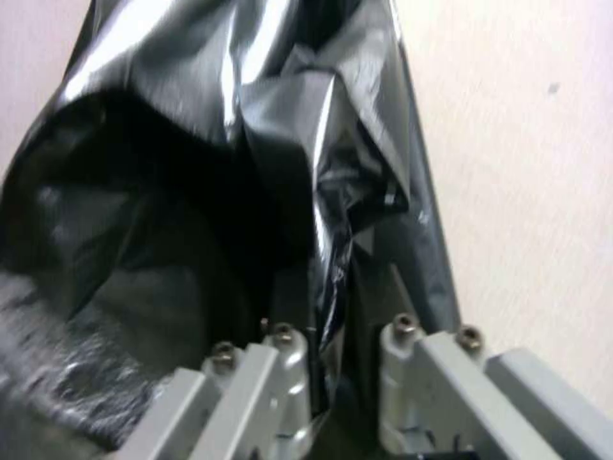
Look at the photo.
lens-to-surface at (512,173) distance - 21.9 cm.
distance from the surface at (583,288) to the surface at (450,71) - 15.5 cm.
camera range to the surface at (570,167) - 21.1 cm.
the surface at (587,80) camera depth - 19.9 cm.
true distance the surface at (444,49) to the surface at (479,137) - 5.2 cm.
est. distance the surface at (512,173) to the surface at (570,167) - 3.6 cm.
